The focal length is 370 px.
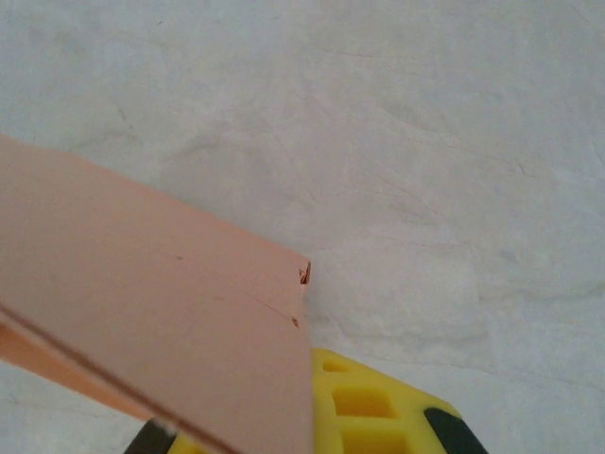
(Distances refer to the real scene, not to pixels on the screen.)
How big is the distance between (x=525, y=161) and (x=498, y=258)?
0.071 meters

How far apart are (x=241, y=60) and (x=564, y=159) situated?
0.234 metres

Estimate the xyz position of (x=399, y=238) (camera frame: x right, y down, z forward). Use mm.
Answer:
(66, 7, 243)

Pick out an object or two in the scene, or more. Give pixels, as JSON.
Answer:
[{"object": "box", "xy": [142, 303]}]

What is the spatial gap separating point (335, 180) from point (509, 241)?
0.122m

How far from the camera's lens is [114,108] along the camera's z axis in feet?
0.836

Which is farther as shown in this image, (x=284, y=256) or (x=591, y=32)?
(x=591, y=32)

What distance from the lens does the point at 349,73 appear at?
0.853 ft

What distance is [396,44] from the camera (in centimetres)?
26.4

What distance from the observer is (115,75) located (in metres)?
0.258

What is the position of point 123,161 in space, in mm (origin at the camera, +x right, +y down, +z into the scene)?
(-118, -45, 249)

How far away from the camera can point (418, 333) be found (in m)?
0.234

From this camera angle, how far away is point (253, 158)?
250 mm

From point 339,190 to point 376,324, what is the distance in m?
0.090

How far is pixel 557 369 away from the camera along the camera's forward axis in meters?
0.231

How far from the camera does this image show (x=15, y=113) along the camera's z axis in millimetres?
254

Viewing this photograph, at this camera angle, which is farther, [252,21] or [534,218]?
[252,21]
